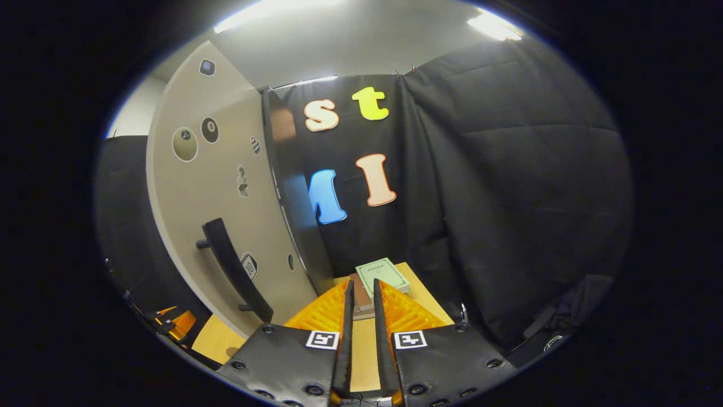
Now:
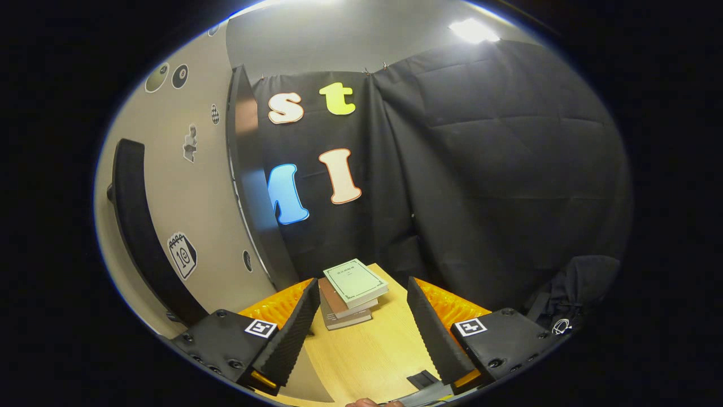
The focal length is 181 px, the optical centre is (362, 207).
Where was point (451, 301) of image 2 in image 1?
on the gripper
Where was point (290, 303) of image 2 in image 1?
on the gripper
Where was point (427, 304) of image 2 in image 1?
on the gripper
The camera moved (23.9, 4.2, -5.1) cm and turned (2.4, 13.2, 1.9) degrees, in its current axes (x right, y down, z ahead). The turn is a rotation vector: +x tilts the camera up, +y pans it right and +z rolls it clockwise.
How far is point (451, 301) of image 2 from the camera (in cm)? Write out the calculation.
Same point in image 1: it moves with the camera, so can't triangulate
Depth ≈ 9.6 cm
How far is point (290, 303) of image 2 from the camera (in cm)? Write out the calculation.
Same point in image 1: it moves with the camera, so can't triangulate
Depth ≈ 9.8 cm
